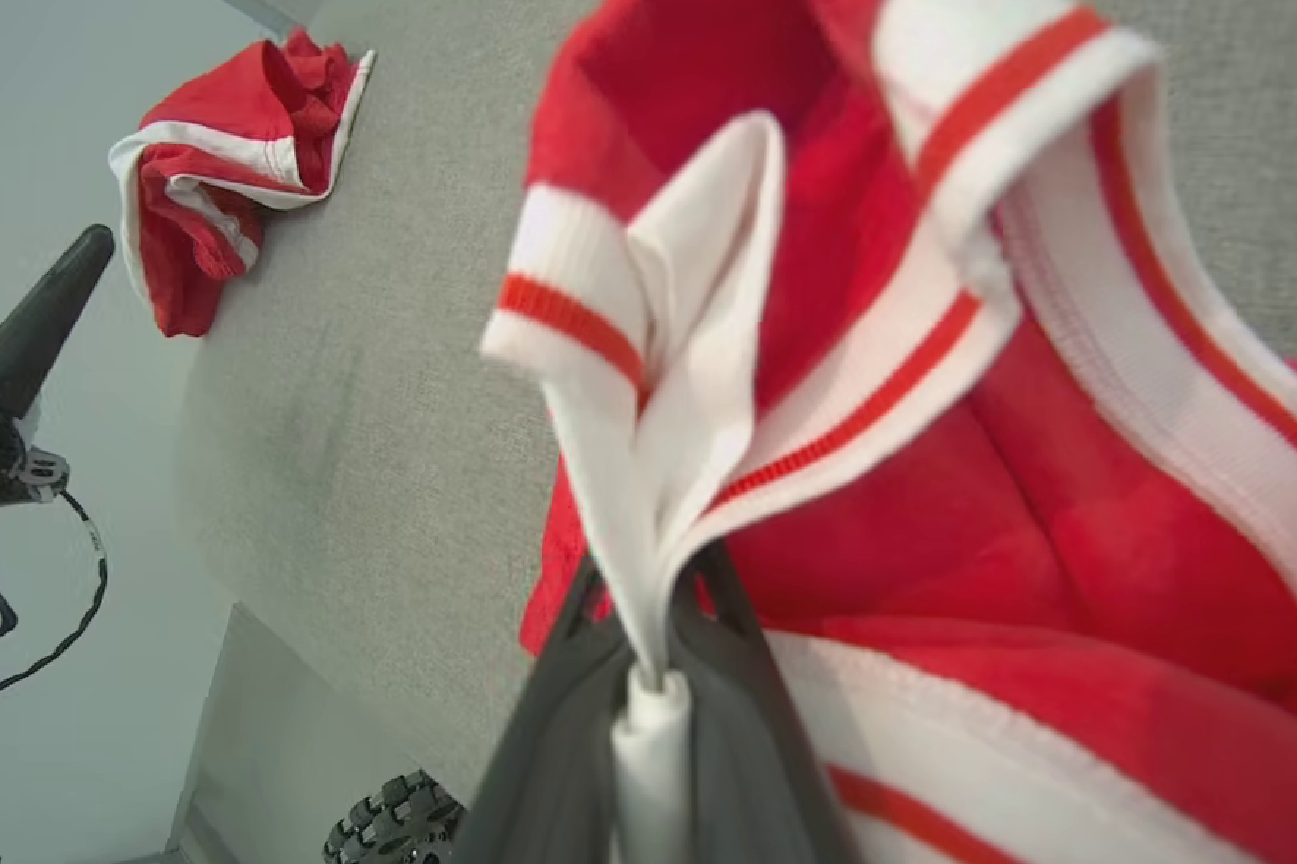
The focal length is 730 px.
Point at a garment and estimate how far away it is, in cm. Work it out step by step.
Pixel: (234, 147)
Endpoints: (163, 99), (285, 208)
Size in pixels = √((285 − 163)² + (208 − 99)²) = 164 px
Physical size ≈ 9.1 cm
Depth = focal length × physical size ÷ size in pixels = 730 × 9.1 ÷ 164 = 40.5 cm
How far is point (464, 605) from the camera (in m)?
0.290
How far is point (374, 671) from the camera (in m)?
0.323
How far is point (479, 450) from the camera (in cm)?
29.7
